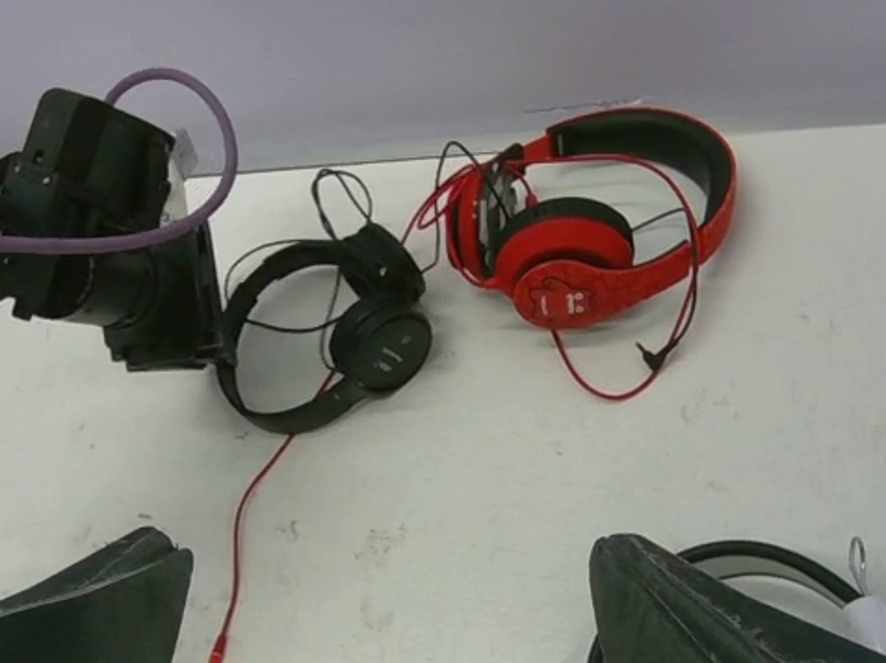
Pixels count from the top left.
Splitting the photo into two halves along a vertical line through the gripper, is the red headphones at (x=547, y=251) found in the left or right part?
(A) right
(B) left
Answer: A
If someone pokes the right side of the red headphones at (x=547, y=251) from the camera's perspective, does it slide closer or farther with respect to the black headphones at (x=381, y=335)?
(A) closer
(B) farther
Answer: A
